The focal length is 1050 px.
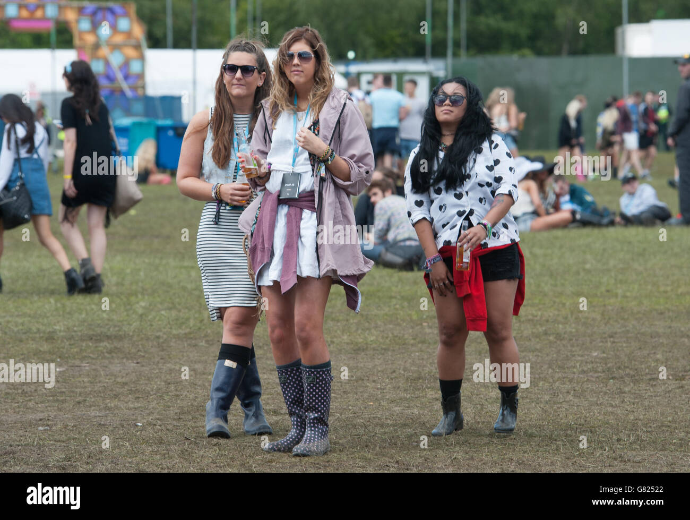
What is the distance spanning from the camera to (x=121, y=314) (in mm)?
8617

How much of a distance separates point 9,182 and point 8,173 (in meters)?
0.09

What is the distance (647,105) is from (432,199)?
25.6 metres

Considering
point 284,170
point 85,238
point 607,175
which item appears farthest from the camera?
point 607,175

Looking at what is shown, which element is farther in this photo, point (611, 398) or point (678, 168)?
point (678, 168)

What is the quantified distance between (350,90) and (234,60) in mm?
14403

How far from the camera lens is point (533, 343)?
744 cm

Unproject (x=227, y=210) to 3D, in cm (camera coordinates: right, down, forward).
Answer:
(-55, -24, 497)

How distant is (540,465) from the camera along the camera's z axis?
14.5ft

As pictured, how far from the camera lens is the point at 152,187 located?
23141mm

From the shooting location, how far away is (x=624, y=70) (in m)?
36.8

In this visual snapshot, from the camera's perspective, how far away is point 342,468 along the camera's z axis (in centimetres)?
438

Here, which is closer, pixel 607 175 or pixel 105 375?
pixel 105 375

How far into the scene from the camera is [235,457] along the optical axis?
180 inches

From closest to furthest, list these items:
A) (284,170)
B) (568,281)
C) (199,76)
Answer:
(284,170)
(568,281)
(199,76)

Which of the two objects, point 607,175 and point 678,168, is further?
point 607,175

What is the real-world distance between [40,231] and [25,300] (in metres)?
0.78

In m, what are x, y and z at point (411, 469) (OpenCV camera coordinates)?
(0.27, 0.87, 4.37)

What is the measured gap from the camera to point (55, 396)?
591 centimetres

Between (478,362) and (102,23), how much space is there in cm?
2433

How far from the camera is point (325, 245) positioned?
4.52 meters

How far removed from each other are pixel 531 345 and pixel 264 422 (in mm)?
2822

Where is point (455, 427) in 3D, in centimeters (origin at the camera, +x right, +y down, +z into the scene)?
(54, 81, 508)
